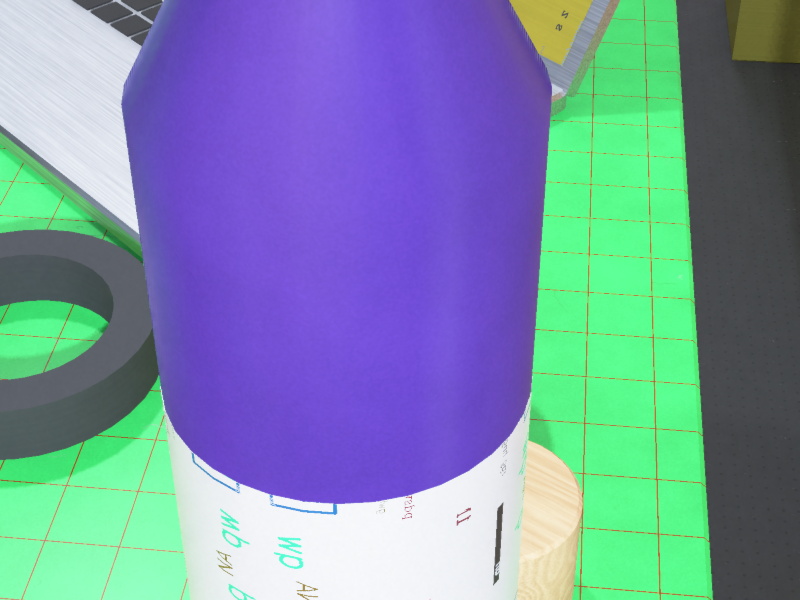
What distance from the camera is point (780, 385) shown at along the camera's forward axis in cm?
175.1

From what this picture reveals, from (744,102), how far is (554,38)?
5.165ft

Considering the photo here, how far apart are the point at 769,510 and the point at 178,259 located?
1.392 meters

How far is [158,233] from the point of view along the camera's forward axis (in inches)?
11.79

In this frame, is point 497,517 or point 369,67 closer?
point 369,67

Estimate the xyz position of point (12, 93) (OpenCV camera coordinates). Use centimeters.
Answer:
(-18.8, -10.0, 72.8)

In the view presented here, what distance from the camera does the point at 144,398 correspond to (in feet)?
1.890

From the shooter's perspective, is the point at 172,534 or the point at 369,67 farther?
the point at 172,534

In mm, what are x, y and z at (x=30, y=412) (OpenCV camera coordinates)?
(-133, 40, 539)

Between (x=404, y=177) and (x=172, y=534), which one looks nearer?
(x=404, y=177)

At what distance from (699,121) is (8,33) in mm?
1565

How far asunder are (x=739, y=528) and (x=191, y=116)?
1.385 m

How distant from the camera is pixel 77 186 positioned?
26.25 inches

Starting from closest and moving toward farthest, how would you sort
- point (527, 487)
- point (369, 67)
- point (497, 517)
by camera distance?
1. point (369, 67)
2. point (497, 517)
3. point (527, 487)

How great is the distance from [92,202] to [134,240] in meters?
0.034

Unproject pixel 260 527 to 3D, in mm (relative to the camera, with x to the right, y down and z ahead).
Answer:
(-31, 51, 333)

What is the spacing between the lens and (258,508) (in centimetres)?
32.9

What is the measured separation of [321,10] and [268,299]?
5.7 cm

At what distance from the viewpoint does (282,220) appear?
276 mm

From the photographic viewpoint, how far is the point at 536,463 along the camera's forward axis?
1.595 ft

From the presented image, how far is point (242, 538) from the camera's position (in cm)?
33.9

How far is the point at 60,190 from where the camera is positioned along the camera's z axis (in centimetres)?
67.9

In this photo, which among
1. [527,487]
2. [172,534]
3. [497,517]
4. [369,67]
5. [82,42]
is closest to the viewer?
[369,67]
